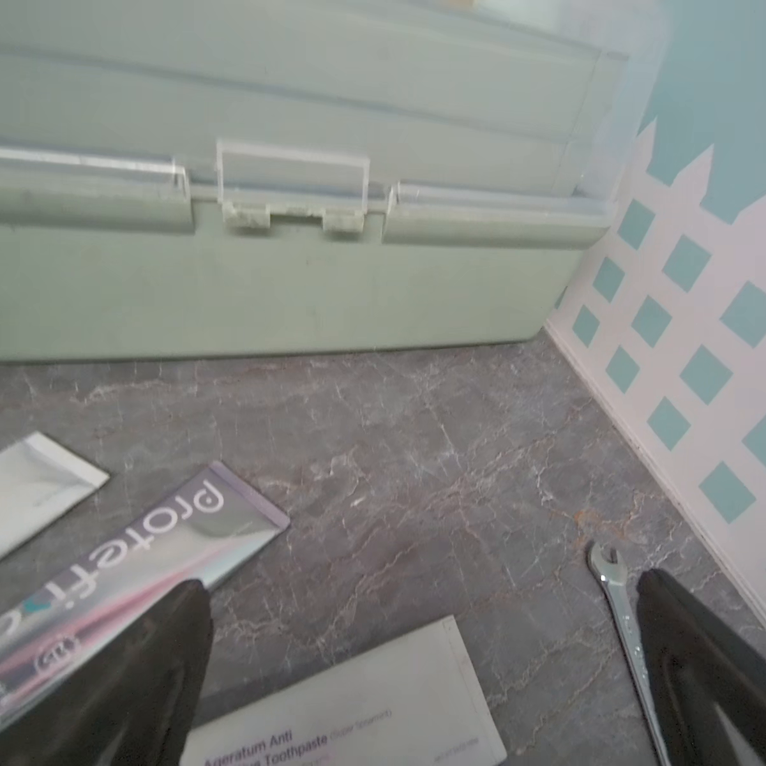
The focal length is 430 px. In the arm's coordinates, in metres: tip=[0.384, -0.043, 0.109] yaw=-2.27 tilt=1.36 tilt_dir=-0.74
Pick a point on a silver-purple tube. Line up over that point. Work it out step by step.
Silver-purple tube: at (213, 525)
Spot straight below the gripper: (375, 737)
Error right in the image ≈ -0.081 m
Error up in the image ≈ 0.069 m
Image right, in the arm's axes = (cos(yaw), sin(yaw)) = (cos(-2.27), sin(-2.27)) = (-0.644, -0.765)
Image up, in the arm's axes = (-sin(yaw), cos(yaw)) = (0.765, -0.644)
Move = error right * image right + error up * image up = -0.081 * (-0.644, -0.765) + 0.069 * (0.765, -0.644) = (0.105, 0.018) m
Goal = tip + move = (0.384, -0.043) + (0.105, 0.018) = (0.489, -0.025) m
Distance to move = sqrt(0.105^2 + 0.018^2) = 0.107 m
Lined up before moving (within 0.02 m)? 0.107 >= 0.02, so no
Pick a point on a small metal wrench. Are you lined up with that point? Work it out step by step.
Small metal wrench: at (609, 567)
Spot straight below the gripper: (375, 737)
Error right in the image ≈ 0.123 m
Error up in the image ≈ 0.082 m
Image right, in the arm's axes = (cos(yaw), sin(yaw)) = (cos(-2.27), sin(-2.27)) = (-0.644, -0.765)
Image up, in the arm's axes = (-sin(yaw), cos(yaw)) = (0.765, -0.644)
Move = error right * image right + error up * image up = 0.123 * (-0.644, -0.765) + 0.082 * (0.765, -0.644) = (-0.016, -0.147) m
Goal = tip + move = (0.384, -0.043) + (-0.016, -0.147) = (0.368, -0.190) m
Distance to move = sqrt((-0.016)^2 + (-0.147)^2) = 0.148 m
Lined up (within 0.02 m)? 0.148 >= 0.02, so no
